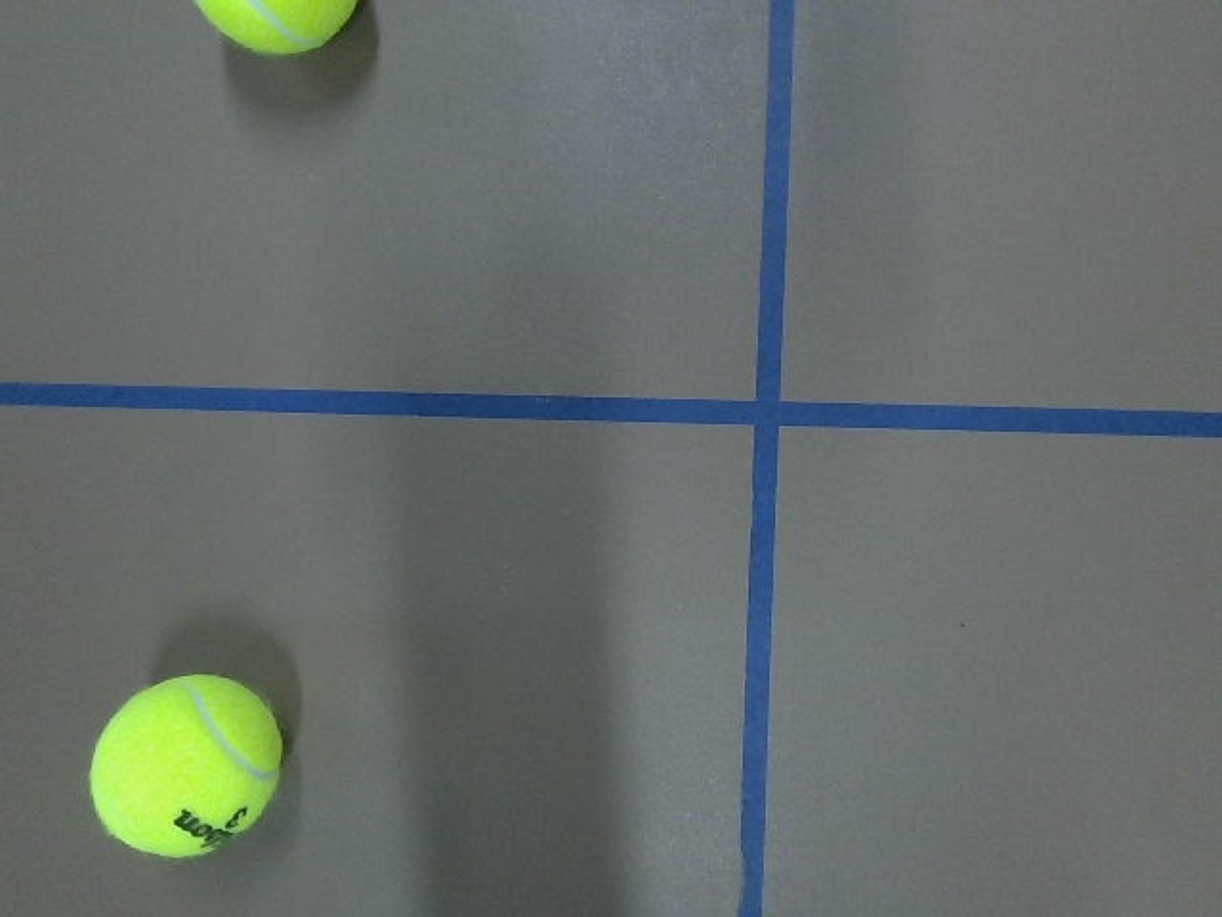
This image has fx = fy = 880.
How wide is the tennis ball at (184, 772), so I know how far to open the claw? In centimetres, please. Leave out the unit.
6.7
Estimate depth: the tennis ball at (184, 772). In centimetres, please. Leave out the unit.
32.4
